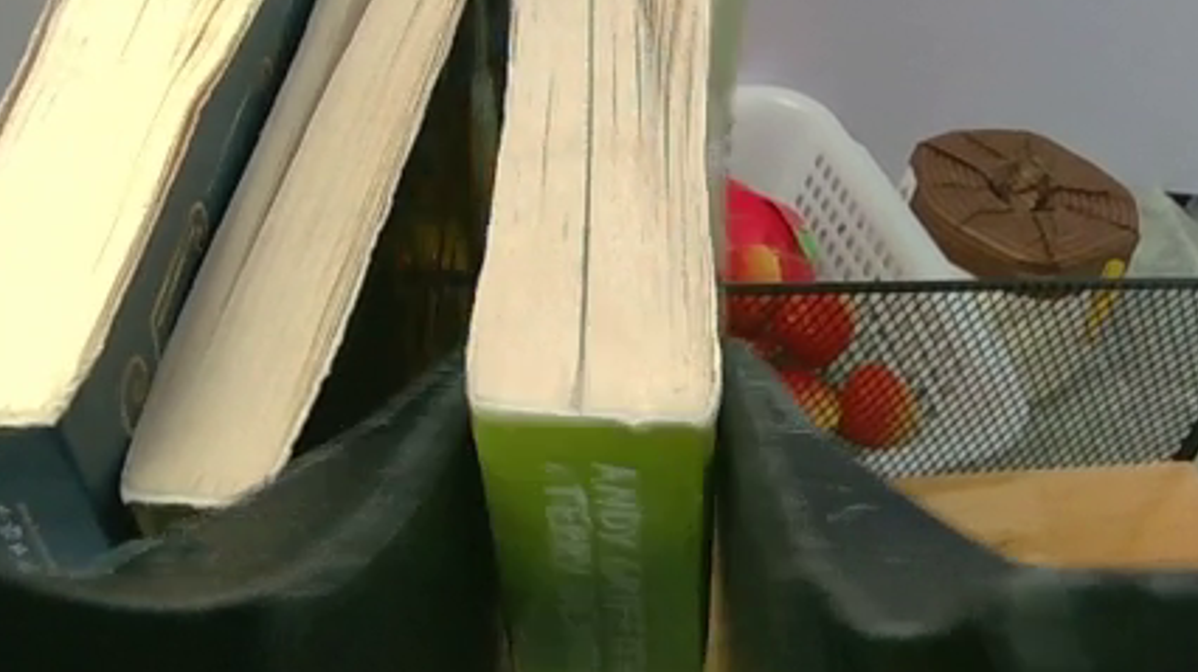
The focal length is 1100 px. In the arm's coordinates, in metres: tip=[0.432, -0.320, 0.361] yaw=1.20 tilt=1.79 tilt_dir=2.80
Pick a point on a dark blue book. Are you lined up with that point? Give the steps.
Dark blue book: at (136, 1)
Going straight down, the gripper lands at: (610, 362)
Offset right in the picture ≈ -0.063 m
Offset up in the picture ≈ 0.018 m
Picture right, in the arm's axes = (cos(yaw), sin(yaw)) = (cos(1.20), sin(1.20)) = (0.362, 0.932)
Picture up, in the arm's axes = (-sin(yaw), cos(yaw)) = (-0.932, 0.362)
Move = offset right · picture right + offset up · picture up = -0.063 · (0.362, 0.932) + 0.018 · (-0.932, 0.362) = (-0.040, -0.052) m
Target = tip + move = (0.432, -0.320) + (-0.040, -0.052) = (0.392, -0.372) m
Length of the move = √((-0.040)² + (-0.052)²) = 0.066 m
Lined up (within 0.02 m)? 0.066 ≥ 0.02, so no
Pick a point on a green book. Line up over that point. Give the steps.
Green book: at (591, 378)
Going straight down, the gripper lands at: (610, 362)
Offset right in the picture ≈ -0.002 m
Offset up in the picture ≈ -0.027 m
Picture right, in the arm's axes = (cos(yaw), sin(yaw)) = (cos(1.20), sin(1.20)) = (0.362, 0.932)
Picture up, in the arm's axes = (-sin(yaw), cos(yaw)) = (-0.932, 0.362)
Move = offset right · picture right + offset up · picture up = -0.002 · (0.362, 0.932) + (-0.027) · (-0.932, 0.362) = (0.024, -0.012) m
Target = tip + move = (0.432, -0.320) + (0.024, -0.012) = (0.456, -0.332) m
Length of the move = √(0.024² + (-0.012)²) = 0.027 m
Already lined up (within 0.02 m)? 0.027 ≥ 0.02, so no
